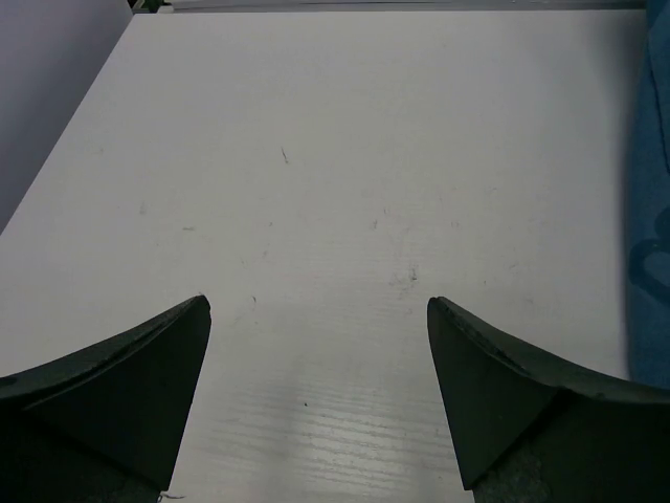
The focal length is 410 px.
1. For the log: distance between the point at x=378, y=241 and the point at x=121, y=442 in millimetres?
193
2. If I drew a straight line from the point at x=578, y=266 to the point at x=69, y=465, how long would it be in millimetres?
255
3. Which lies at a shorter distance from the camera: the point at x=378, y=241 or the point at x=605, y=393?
point at x=605, y=393
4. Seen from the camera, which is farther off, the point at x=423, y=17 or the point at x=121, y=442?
point at x=423, y=17
